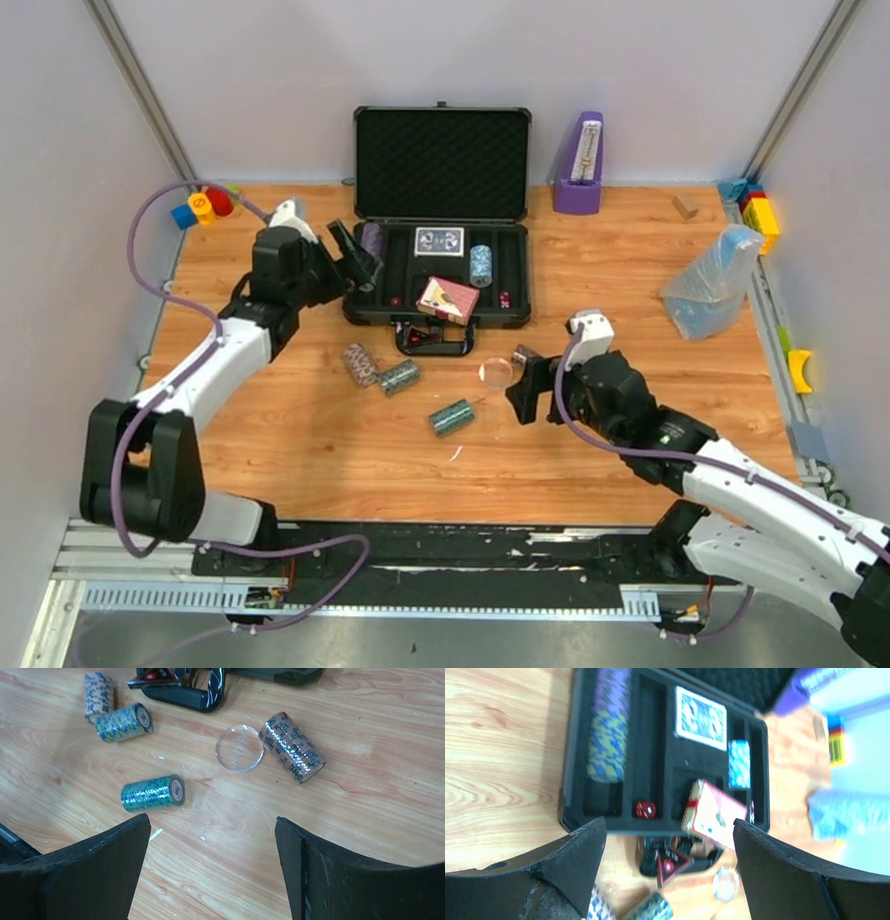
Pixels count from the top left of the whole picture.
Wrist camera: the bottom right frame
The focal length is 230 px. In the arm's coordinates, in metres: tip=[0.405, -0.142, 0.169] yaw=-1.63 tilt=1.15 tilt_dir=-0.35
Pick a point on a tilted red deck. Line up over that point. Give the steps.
Tilted red deck: pixel (715, 815)
Spot straight below the gripper: (615, 826)
Offset right in the image ≈ 0.125 m
Offset up in the image ≈ 0.017 m
Image right, in the arm's axes = (cos(yaw), sin(yaw)) = (cos(-1.63), sin(-1.63)) = (-0.059, -0.998)
Image up, in the arm's axes = (-sin(yaw), cos(yaw)) = (0.998, -0.059)
Move = offset right × image right + offset up × image up = 0.125 × (-0.059, -0.998) + 0.017 × (0.998, -0.059) = (0.010, -0.126) m
New position = tip + move = (0.405, -0.142) + (0.010, -0.126) = (0.415, -0.268) m
Length of the move = √(0.010² + (-0.126)²) = 0.126 m
Lined up to begin with (within 0.02 m)? 0.126 ≥ 0.02, so no
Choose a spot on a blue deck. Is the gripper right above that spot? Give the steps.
Blue deck: pixel (701, 718)
Spot straight below the gripper: (615, 826)
Offset right in the image ≈ 0.111 m
Offset up in the image ≈ 0.152 m
Image right, in the arm's axes = (cos(yaw), sin(yaw)) = (cos(-1.63), sin(-1.63)) = (-0.059, -0.998)
Image up, in the arm's axes = (-sin(yaw), cos(yaw)) = (0.998, -0.059)
Move = offset right × image right + offset up × image up = 0.111 × (-0.059, -0.998) + 0.152 × (0.998, -0.059) = (0.145, -0.120) m
New position = tip + move = (0.405, -0.142) + (0.145, -0.120) = (0.550, -0.262) m
Length of the move = √(0.145² + (-0.120)²) = 0.188 m
Lined up (within 0.02 m)? 0.188 ≥ 0.02, so no
